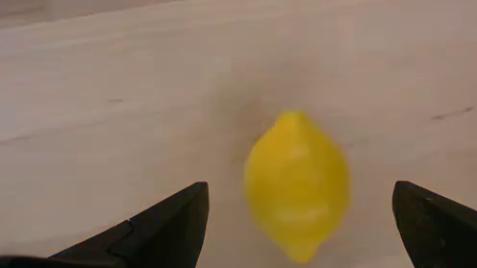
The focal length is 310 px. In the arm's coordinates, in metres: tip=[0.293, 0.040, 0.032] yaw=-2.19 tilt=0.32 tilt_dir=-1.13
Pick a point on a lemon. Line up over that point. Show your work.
Lemon: at (298, 184)
Where the gripper would land: (288, 189)
Error right in the picture: about 0.004 m
Error up in the picture: about 0.002 m
Picture right, in the arm's axes = (cos(yaw), sin(yaw)) = (cos(-2.19), sin(-2.19)) = (-0.580, -0.814)
Picture up, in the arm's axes = (-sin(yaw), cos(yaw)) = (0.814, -0.580)
Move = error right * picture right + error up * picture up = 0.004 * (-0.580, -0.814) + 0.002 * (0.814, -0.580) = (-0.001, -0.004) m
New position = tip + move = (0.293, 0.040) + (-0.001, -0.004) = (0.292, 0.036) m
Length of the move = sqrt((-0.001)^2 + (-0.004)^2) = 0.004 m
Lined up before the move (within 0.02 m)? 0.004 < 0.02, so yes
